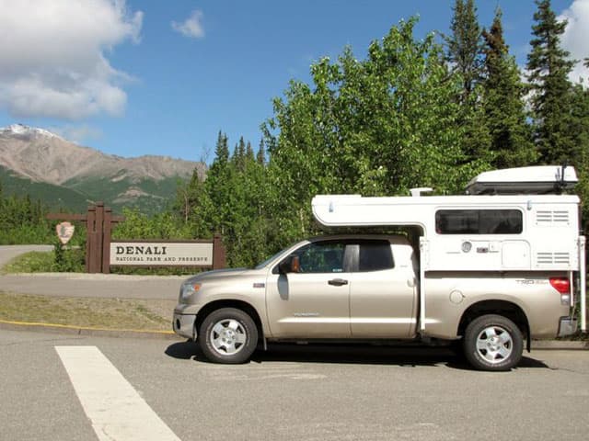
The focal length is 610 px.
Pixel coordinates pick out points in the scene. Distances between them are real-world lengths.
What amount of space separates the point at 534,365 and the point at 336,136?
515 inches

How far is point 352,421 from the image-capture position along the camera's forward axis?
5.59 meters

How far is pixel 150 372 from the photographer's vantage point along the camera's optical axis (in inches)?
299

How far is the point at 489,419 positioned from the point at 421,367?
2.74 meters

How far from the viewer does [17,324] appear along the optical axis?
427 inches

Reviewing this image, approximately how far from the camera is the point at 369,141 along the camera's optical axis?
17.5 m

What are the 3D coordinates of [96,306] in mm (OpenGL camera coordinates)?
(-4236, -1838, -13023)

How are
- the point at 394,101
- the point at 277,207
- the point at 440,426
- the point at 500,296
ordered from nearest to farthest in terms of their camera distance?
the point at 440,426, the point at 500,296, the point at 394,101, the point at 277,207

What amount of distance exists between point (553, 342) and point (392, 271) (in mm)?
3534

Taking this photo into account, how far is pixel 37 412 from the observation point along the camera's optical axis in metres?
5.66

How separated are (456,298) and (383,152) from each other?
10.00m

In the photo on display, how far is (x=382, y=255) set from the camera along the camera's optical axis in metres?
8.37

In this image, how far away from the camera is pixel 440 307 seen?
8.07 m

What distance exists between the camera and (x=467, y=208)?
820 cm

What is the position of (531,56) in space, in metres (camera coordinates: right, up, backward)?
(16.09, 11.16, -41.41)

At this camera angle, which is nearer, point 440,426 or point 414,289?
point 440,426

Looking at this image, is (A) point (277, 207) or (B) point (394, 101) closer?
(B) point (394, 101)

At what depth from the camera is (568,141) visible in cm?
3897

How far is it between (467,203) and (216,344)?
389 centimetres

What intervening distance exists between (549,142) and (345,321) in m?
36.6

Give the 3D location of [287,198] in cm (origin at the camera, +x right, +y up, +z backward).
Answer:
(-25, 78, -2212)

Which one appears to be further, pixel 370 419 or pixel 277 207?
pixel 277 207

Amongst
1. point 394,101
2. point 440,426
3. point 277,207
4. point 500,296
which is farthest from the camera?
point 277,207
